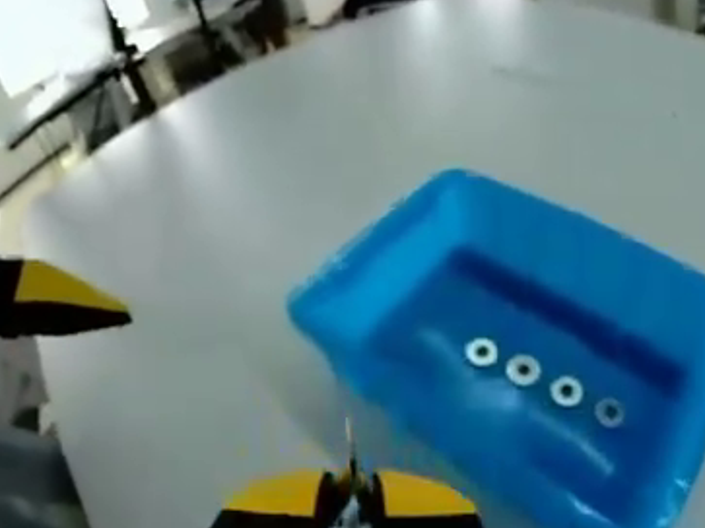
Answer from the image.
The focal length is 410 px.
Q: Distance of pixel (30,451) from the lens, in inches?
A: 6.9 inches
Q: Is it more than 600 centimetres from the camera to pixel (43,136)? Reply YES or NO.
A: NO
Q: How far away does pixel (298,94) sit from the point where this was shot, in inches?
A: 19.9 inches
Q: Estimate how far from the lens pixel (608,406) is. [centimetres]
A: 15.7 centimetres
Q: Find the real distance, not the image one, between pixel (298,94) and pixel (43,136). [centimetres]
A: 371.1 centimetres
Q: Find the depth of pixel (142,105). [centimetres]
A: 77.8 centimetres
